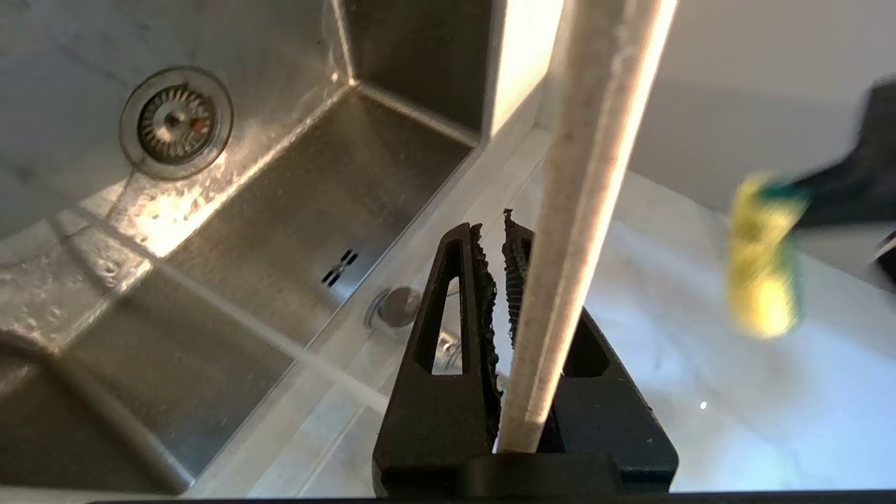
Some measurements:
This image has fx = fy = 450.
> From the camera's view, the space between the sponge and the round metal drain lies on which side of the round metal drain, left or right?
right
> If you stuck a marker halfway between the round metal drain and the sponge, which side of the marker would the round metal drain be on, right or left?
left
> In a re-render with exponential distance fog, which would show stronger contrast, the sponge or the round metal drain?
the sponge
> Sweeping upward from the bottom border of the picture, would the round metal drain be reached before the sponge?
no
